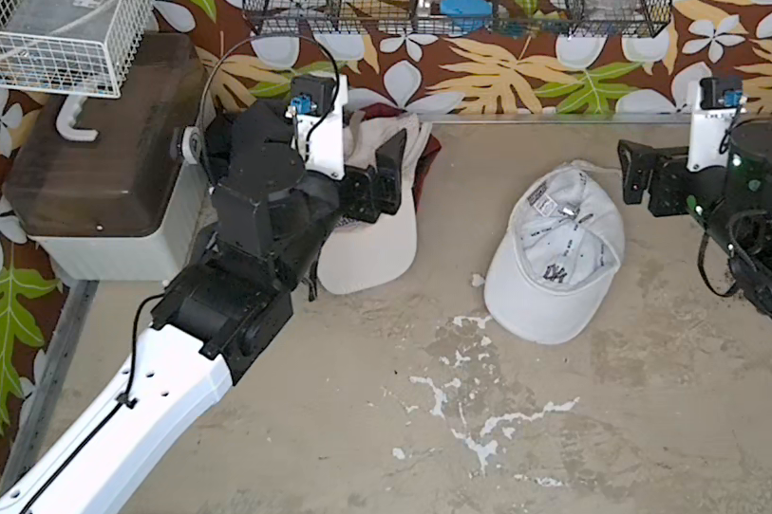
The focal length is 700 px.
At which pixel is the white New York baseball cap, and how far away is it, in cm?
(559, 256), 104.3 cm
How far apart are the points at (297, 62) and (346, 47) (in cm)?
8.8
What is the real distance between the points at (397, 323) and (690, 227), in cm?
48.4
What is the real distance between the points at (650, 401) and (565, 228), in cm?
27.9
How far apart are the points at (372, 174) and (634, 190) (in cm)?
27.6
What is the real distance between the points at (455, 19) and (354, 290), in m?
0.407
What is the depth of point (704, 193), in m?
0.662
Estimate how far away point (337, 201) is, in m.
0.616
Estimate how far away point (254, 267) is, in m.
0.535
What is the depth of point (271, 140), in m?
0.650
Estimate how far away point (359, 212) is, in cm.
64.8
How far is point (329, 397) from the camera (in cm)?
92.7
